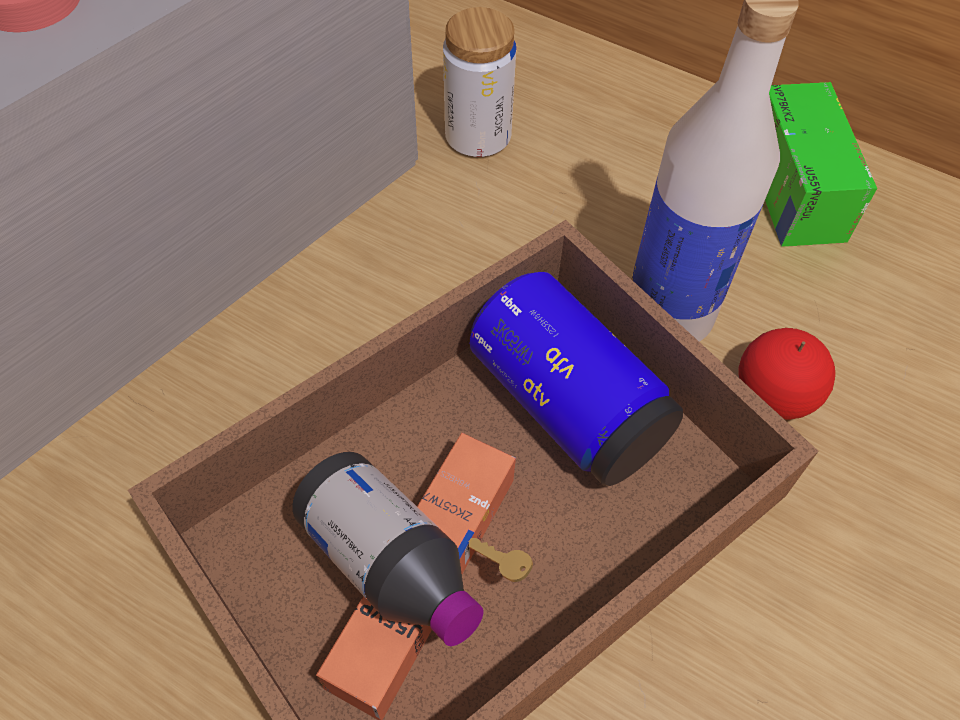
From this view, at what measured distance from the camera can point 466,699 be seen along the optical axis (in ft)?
1.95

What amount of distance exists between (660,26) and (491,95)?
320 mm

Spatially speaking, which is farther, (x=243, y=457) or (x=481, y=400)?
(x=481, y=400)

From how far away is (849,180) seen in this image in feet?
2.47

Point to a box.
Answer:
(816, 168)

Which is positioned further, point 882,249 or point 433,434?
point 882,249

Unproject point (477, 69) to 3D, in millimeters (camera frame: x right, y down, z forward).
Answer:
(-2, -246, 769)

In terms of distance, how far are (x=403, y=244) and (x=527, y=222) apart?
0.11 metres

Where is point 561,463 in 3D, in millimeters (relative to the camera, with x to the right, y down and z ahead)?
(62, 78, 686)

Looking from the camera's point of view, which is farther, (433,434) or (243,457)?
(433,434)

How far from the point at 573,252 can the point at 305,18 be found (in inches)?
10.32

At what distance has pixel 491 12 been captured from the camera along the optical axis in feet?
2.56

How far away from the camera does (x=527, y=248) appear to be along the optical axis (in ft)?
2.31

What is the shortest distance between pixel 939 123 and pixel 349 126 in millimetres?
599

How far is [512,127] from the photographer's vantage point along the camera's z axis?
0.88 meters

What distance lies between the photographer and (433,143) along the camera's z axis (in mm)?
869

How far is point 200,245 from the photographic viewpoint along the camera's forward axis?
2.268 ft

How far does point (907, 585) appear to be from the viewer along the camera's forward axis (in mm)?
642

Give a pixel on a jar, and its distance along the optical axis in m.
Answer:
(479,81), 0.778 m
